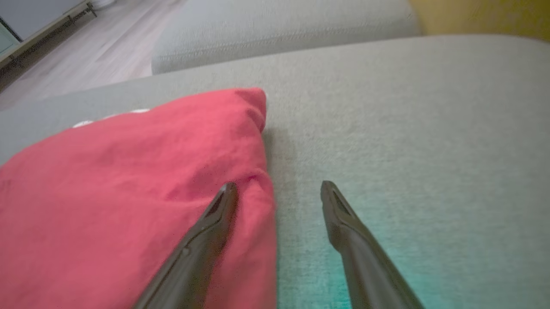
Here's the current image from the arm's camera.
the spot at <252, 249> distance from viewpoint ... 0.092m.
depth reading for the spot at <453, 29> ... 0.345m.
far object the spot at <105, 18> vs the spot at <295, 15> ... The spot at <105, 18>.
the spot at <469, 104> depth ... 0.159m.
